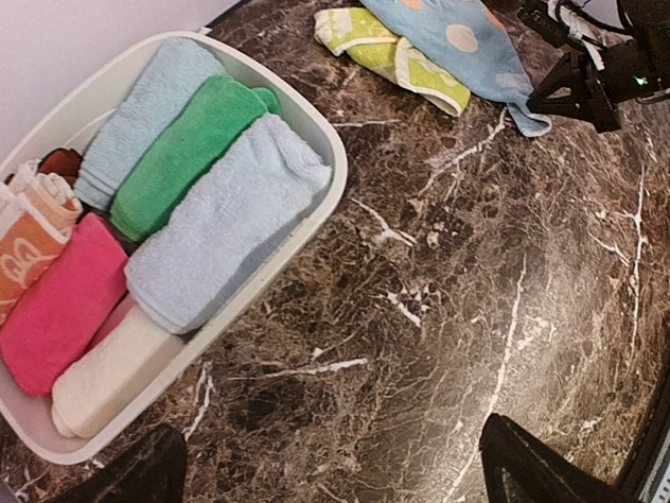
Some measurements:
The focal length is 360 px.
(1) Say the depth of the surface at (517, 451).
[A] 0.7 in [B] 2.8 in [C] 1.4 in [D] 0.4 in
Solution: B
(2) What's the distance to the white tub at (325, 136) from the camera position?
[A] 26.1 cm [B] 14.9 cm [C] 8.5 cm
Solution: A
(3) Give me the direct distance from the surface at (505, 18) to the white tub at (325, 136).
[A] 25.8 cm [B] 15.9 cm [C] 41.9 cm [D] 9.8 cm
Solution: C
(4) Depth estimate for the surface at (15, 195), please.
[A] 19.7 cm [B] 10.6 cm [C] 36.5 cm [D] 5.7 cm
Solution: A
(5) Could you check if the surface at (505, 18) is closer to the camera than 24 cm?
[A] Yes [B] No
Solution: B
